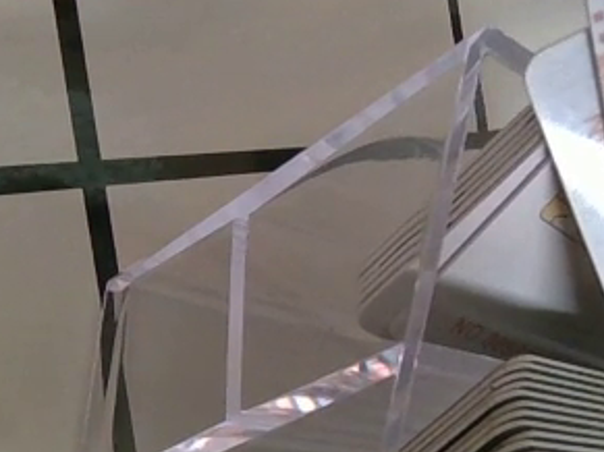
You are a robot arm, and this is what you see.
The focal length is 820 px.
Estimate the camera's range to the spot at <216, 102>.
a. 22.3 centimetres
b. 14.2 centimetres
b
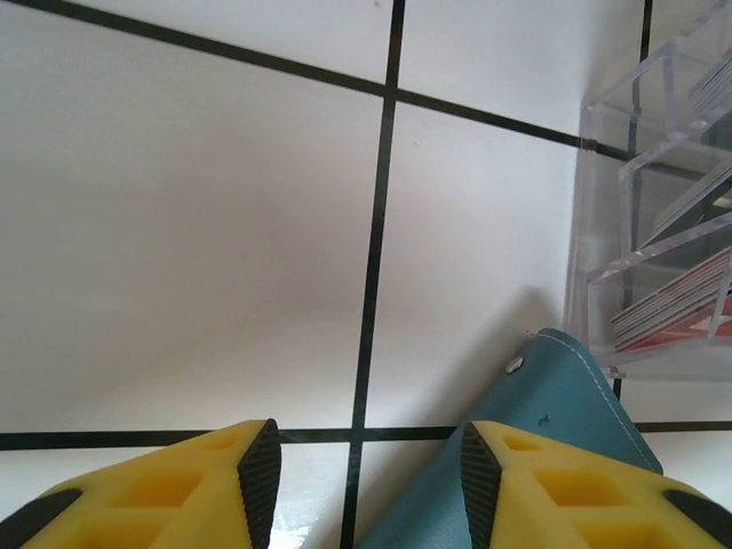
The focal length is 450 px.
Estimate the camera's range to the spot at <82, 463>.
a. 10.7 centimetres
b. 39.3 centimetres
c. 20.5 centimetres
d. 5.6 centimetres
a
